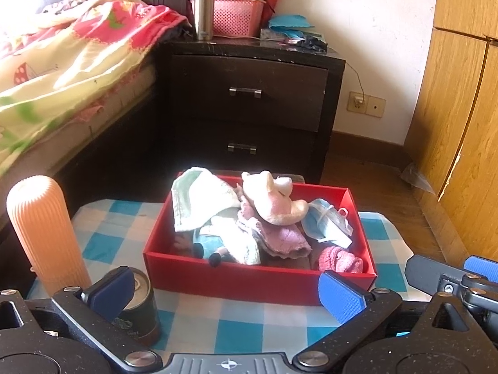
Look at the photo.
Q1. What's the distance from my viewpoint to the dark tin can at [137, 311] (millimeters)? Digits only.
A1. 249

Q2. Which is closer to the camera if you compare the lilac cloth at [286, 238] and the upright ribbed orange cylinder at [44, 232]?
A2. upright ribbed orange cylinder

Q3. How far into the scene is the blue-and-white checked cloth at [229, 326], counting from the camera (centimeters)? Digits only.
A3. 33.3

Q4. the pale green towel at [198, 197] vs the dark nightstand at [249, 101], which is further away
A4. dark nightstand

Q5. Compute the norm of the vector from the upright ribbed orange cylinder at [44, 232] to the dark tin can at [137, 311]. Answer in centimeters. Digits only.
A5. 11.1

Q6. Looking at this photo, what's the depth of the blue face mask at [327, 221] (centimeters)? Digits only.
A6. 36.7

